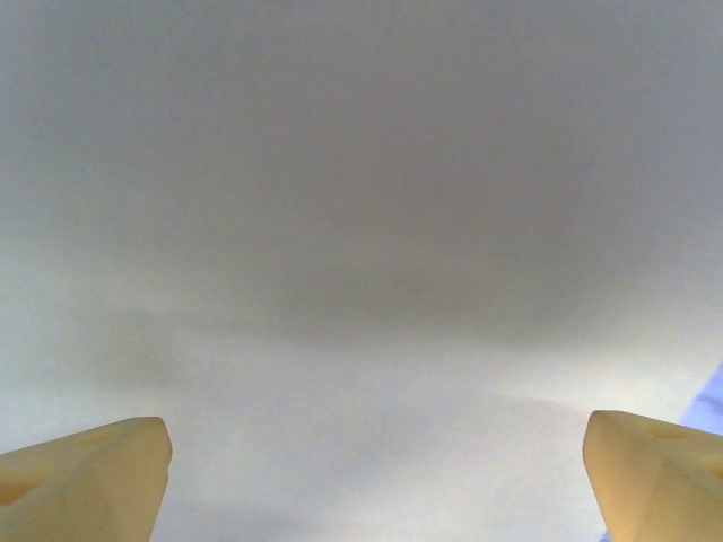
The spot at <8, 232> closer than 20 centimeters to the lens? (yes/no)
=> Yes
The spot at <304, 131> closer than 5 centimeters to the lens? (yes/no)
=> No
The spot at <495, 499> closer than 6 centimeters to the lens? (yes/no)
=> No
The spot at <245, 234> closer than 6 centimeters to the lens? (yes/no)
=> No
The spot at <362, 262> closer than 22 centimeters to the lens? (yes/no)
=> Yes
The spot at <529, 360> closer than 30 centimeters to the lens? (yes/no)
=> Yes
